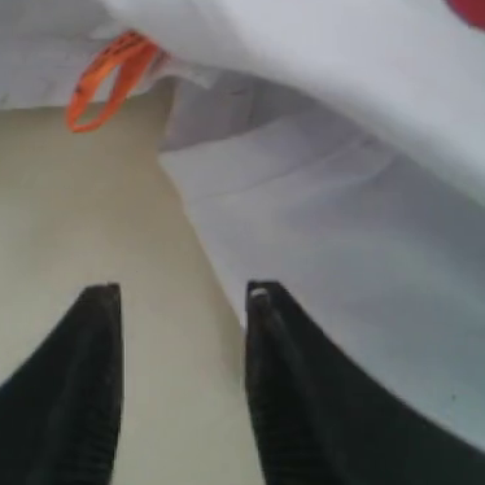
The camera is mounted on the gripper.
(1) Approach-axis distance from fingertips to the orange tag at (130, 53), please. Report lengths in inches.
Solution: about 4.0 in
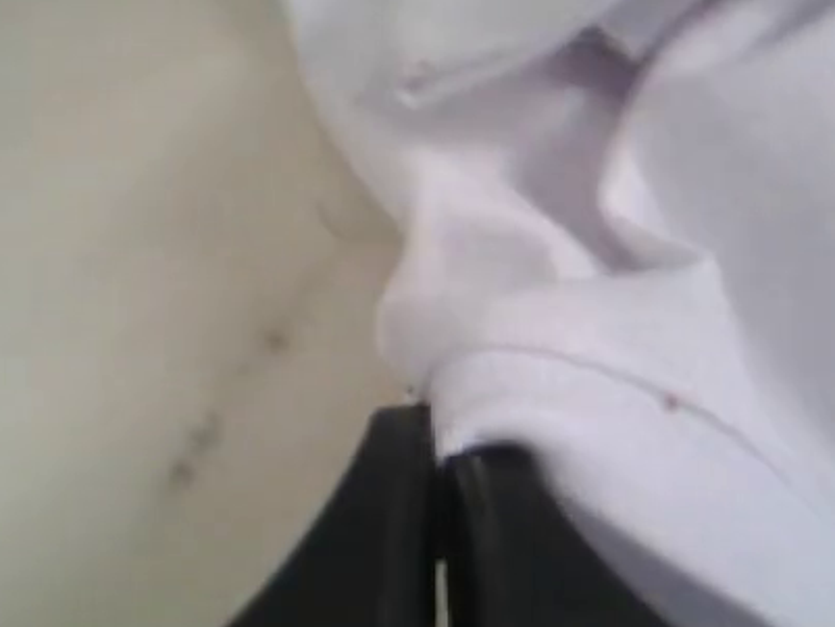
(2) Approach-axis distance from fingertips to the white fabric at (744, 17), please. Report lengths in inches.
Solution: about 2.2 in
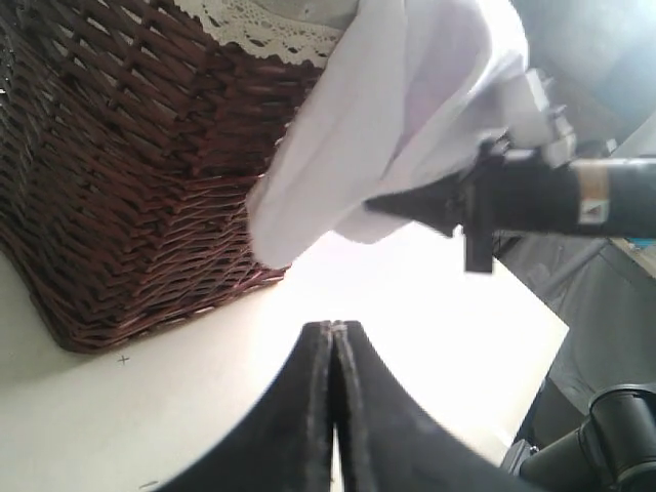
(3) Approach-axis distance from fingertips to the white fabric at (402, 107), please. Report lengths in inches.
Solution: about 7.0 in
